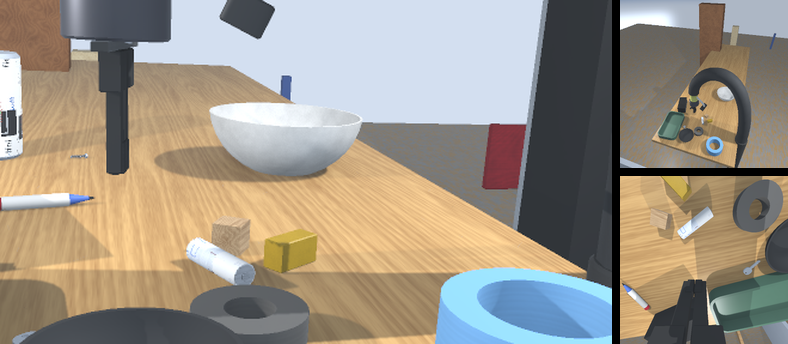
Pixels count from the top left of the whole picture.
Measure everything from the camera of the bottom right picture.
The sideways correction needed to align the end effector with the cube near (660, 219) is 5.4 cm left.
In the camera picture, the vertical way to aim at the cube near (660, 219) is up.
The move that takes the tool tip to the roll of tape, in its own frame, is 11.1 cm right, 10.6 cm up and 6.4 cm forward.
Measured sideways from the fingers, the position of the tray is 17.6 cm right.
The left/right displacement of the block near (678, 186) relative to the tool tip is 2.1 cm left.
